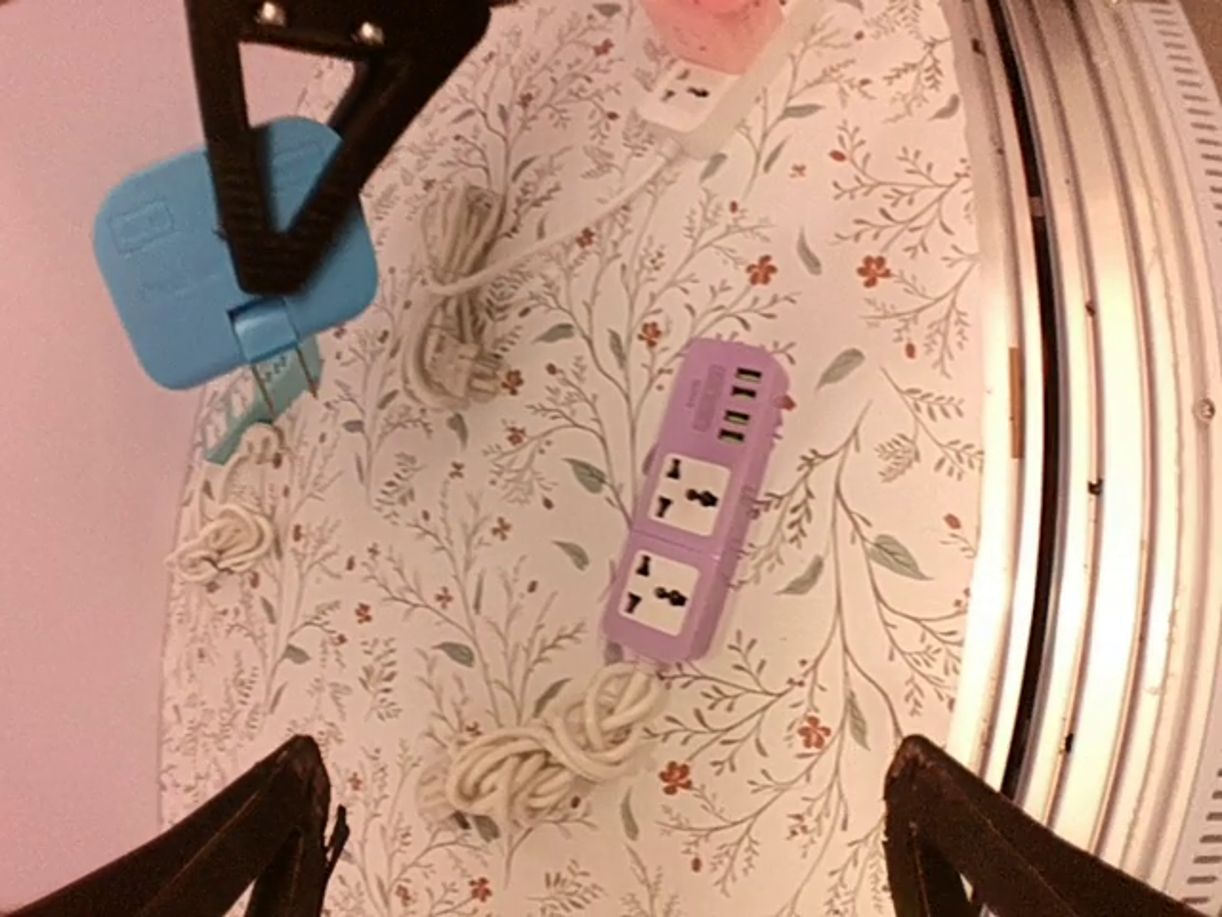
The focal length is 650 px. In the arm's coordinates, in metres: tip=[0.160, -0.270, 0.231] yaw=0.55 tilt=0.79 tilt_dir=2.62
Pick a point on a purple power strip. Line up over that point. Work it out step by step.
Purple power strip: at (722, 411)
Where the gripper would land: (817, 661)
Offset right in the picture: about -0.036 m
Offset up in the picture: about 0.122 m
Picture right, in the arm's axes = (cos(yaw), sin(yaw)) = (cos(0.55), sin(0.55)) = (0.853, 0.523)
Picture up, in the arm's axes = (-sin(yaw), cos(yaw)) = (-0.523, 0.853)
Move = offset right * picture right + offset up * picture up = -0.036 * (0.853, 0.523) + 0.122 * (-0.523, 0.853) = (-0.095, 0.085) m
Goal = tip + move = (0.160, -0.270) + (-0.095, 0.085) = (0.065, -0.185) m
Distance to move = sqrt((-0.095)^2 + 0.085^2) = 0.127 m
Lined up already (within 0.02 m)? 0.127 >= 0.02, so no
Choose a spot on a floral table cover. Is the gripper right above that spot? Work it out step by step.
Floral table cover: at (426, 606)
Where the gripper would land: (817, 661)
Offset right in the picture: about -0.246 m
Offset up in the picture: about 0.027 m
Picture right, in the arm's axes = (cos(yaw), sin(yaw)) = (cos(0.55), sin(0.55)) = (0.853, 0.523)
Picture up, in the arm's axes = (-sin(yaw), cos(yaw)) = (-0.523, 0.853)
Move = offset right * picture right + offset up * picture up = -0.246 * (0.853, 0.523) + 0.027 * (-0.523, 0.853) = (-0.224, -0.106) m
Goal = tip + move = (0.160, -0.270) + (-0.224, -0.106) = (-0.064, -0.376) m
Distance to move = sqrt((-0.224)^2 + (-0.106)^2) = 0.248 m
Lined up (within 0.02 m)? 0.248 >= 0.02, so no
